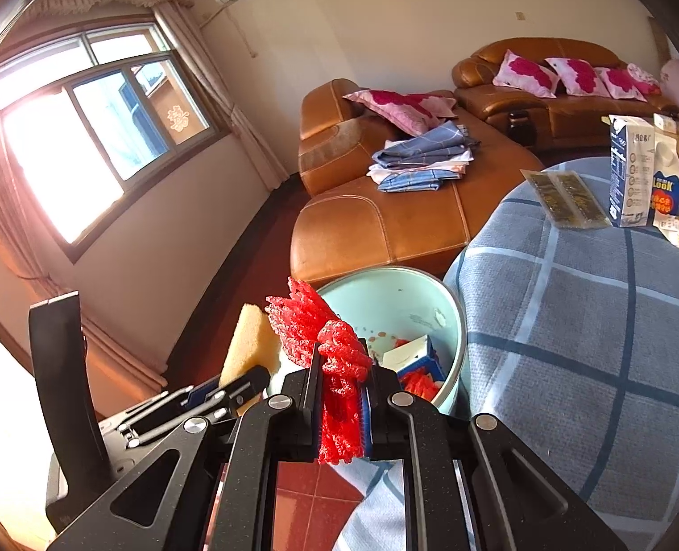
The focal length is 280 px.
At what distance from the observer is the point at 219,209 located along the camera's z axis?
1.92 metres

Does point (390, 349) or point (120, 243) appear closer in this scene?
point (390, 349)

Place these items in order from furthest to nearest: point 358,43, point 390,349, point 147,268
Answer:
point 358,43
point 147,268
point 390,349

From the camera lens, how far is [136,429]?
0.391 feet

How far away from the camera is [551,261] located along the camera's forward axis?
8.52 inches

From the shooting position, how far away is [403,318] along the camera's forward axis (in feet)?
1.22

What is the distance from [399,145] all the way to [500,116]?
906 millimetres

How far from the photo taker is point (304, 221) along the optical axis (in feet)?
3.46

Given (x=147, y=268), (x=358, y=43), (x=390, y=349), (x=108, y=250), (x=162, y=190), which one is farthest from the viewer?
(x=358, y=43)

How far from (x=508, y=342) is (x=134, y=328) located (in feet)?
5.05

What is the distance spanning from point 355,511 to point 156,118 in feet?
7.53

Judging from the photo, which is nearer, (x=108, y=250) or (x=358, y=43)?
(x=108, y=250)

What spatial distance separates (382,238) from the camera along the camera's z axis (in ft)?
2.80

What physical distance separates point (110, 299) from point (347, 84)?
1.83 m

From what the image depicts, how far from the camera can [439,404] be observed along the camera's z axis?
186 millimetres

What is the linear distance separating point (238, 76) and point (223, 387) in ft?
9.59

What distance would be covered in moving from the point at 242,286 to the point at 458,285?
162.9 centimetres

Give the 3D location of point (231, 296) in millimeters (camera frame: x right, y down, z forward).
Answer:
(-692, 132, 1677)

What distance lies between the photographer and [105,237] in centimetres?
104.1

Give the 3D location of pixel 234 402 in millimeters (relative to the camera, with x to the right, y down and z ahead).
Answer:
(-62, 75, 141)

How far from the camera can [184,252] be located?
1556mm

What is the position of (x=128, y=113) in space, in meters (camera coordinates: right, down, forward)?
(-1.503, -1.176, 1.268)

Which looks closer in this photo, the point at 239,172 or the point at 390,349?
the point at 390,349
